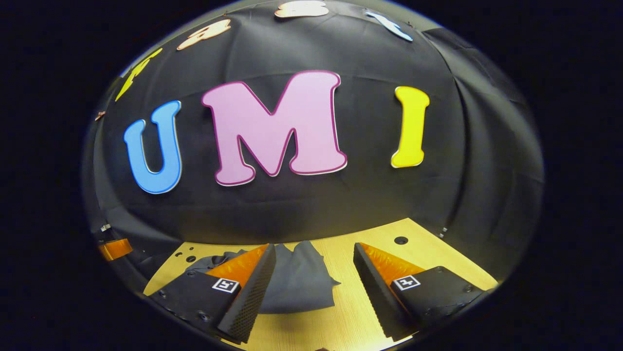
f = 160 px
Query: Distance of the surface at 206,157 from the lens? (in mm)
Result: 348 mm
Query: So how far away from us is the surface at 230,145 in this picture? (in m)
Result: 0.35 m
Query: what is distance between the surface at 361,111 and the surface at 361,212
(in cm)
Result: 38 cm
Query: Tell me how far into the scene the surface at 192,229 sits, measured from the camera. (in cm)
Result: 46 cm
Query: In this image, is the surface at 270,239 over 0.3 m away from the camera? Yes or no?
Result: yes
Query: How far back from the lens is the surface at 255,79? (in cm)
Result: 29 cm
